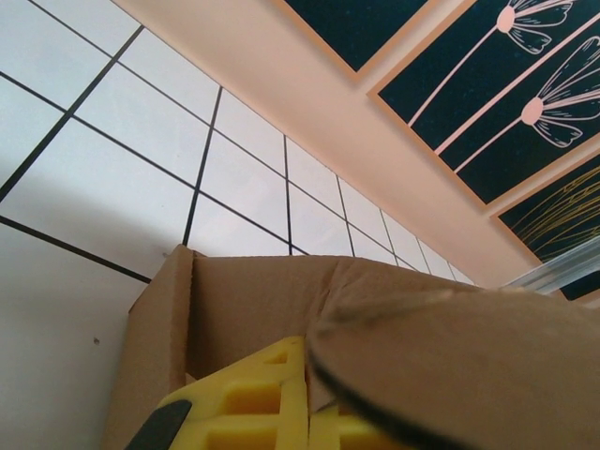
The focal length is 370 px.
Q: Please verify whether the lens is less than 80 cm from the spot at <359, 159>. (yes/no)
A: Yes
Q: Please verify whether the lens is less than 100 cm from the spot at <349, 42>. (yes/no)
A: Yes
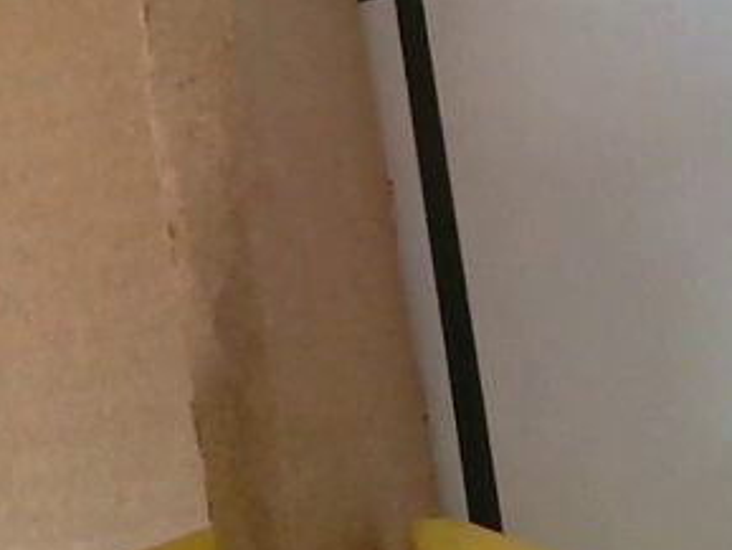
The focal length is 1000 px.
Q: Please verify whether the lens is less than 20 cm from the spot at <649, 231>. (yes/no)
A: Yes
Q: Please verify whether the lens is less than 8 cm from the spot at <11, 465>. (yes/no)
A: No
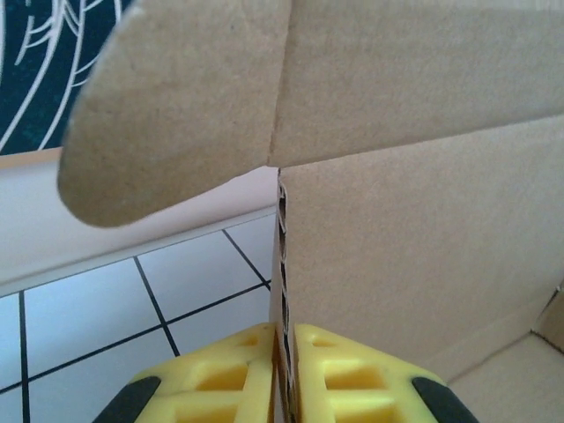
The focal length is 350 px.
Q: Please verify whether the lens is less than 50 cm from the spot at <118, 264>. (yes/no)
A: Yes
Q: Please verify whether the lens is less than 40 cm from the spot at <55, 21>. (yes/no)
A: Yes
